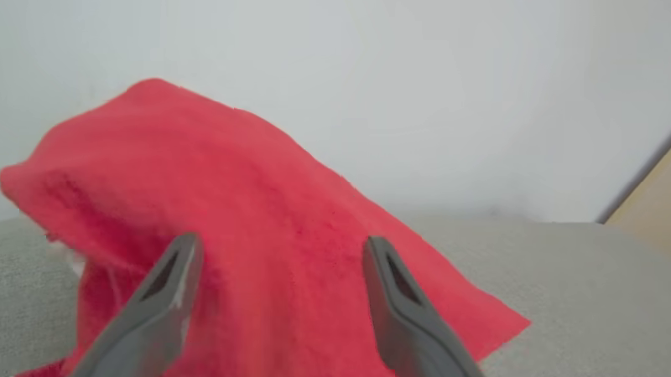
the grey seat located at (589, 306)/pixel (615, 1) farther from lens = pixel (615, 1)
nearer the camera, pixel (445, 98) or pixel (551, 122) = pixel (445, 98)
camera-nearest of pixel (136, 40) and pixel (556, 115) = pixel (136, 40)
est. distance pixel (136, 40) to pixel (501, 281) = 36.6 centimeters
pixel (501, 281) depth = 35.5 centimeters
camera range to pixel (20, 54) = 29.7 centimeters
the grey seat located at (589, 306) to pixel (615, 1) dist = 41.9 centimeters
